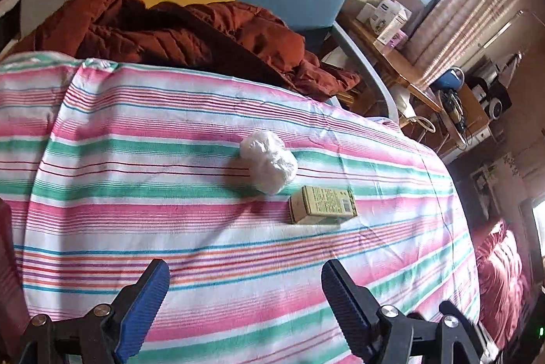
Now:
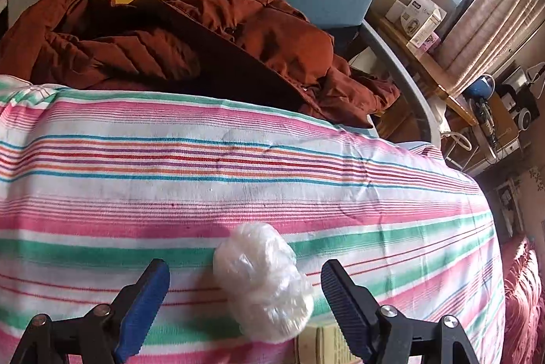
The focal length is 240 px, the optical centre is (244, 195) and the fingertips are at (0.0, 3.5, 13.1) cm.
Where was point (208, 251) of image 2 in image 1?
[234, 148]
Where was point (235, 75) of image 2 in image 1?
[237, 62]
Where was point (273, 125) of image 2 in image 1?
[264, 91]
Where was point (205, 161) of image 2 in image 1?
[227, 105]
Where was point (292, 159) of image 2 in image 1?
[277, 110]
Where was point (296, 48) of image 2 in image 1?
[278, 46]
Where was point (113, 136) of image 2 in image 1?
[170, 89]
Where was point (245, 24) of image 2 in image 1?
[242, 28]
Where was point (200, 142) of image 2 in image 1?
[223, 96]
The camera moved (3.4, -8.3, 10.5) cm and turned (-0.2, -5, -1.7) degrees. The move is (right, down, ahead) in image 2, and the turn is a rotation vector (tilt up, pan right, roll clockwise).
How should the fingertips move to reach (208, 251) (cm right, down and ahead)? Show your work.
In image 1: (234, 148)
Lens distortion: small
Without the rotation = (234, 148) rotated by (0.2, 5, 1.7) degrees = (256, 147)
Shift in y = 147 - 251 = -104 px
Pixels from centre = 147 - 195 = -48 px
Depth = (focal length * move down - pixels from centre * move ahead) / shift = (240 * (-8.3) - (-48) * 10.5) / (-104) = (-1992 - (-504)) / (-104) = -1488 / (-104) = 14.3 cm
Right of the camera = (x - centre x) * depth / focal length = (208 - 244) * 14.3 / 240 = -2.1 cm
Down from the camera = (y - centre y) * depth / focal length = (251 - 195) * 14.3 / 240 = 3.3 cm
From the fingertips = (right, down, depth) - fingertips = (-2.1, 3.3, 14.3) - (0.0, 3.5, 13.1) = (-2.1, -0.2, 1.2) cm
Would closing now pinch that exact spot? maybe
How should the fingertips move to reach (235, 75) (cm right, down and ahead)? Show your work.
In image 1: (237, 62)
Lens distortion: large, but it mostly cancels out here
Without the rotation = (237, 62) rotated by (0.2, 5, 1.7) degrees = (262, 61)
Shift in x = 262 - 235 = 27 px
Pixels from centre = 262 - 244 = 18 px
Depth = (focal length * move right - pixels from centre * move ahead) / shift = (240 * 3.4 - 18 * 10.5) / 27 = (816 - 189) / 27 = 627 / 27 = 23.2 cm
Right of the camera ~ -0.9 cm
Down from the camera ~ -12.9 cm
From the fingertips = (right, down, depth) - fingertips = (-0.9, -12.9, 23.2) - (0.0, 3.5, 13.1) = (-0.9, -16.4, 10.1) cm
Would closing now pinch that exact spot? no
